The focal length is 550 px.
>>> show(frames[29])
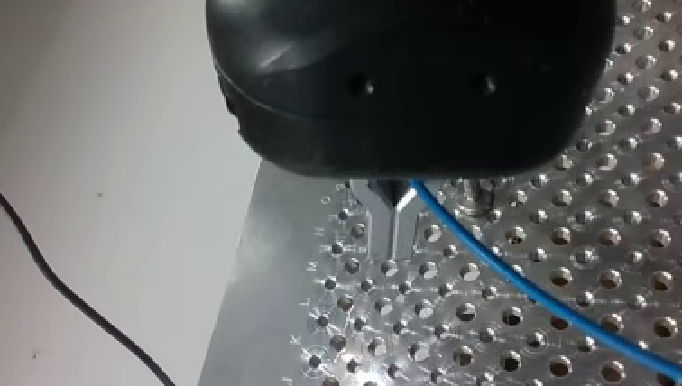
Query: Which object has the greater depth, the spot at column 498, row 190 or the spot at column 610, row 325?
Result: the spot at column 498, row 190
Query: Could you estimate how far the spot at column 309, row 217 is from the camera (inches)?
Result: 12.1 inches
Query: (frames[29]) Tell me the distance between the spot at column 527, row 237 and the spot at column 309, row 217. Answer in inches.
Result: 4.6 inches
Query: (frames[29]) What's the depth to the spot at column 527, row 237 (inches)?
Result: 10.2 inches
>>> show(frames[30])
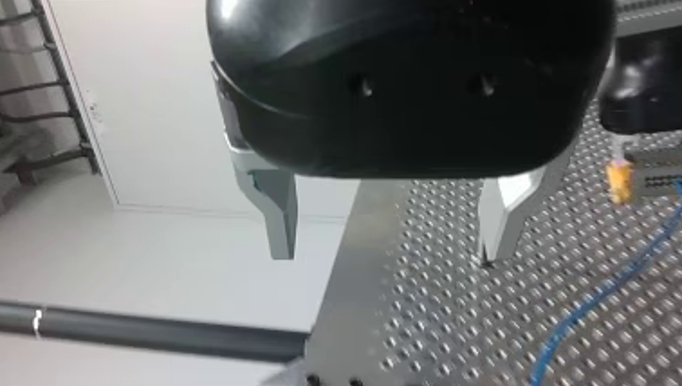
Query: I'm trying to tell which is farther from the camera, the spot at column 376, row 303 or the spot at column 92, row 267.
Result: the spot at column 92, row 267
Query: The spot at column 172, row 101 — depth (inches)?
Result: 64.3 inches
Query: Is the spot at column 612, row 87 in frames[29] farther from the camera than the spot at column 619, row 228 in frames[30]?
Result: no
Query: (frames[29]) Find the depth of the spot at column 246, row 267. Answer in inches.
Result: 11.9 inches
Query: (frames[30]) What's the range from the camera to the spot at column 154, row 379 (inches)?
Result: 50.4 inches
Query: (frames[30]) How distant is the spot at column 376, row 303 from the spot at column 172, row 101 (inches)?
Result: 52.9 inches
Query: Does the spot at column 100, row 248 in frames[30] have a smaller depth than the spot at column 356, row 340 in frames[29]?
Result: no
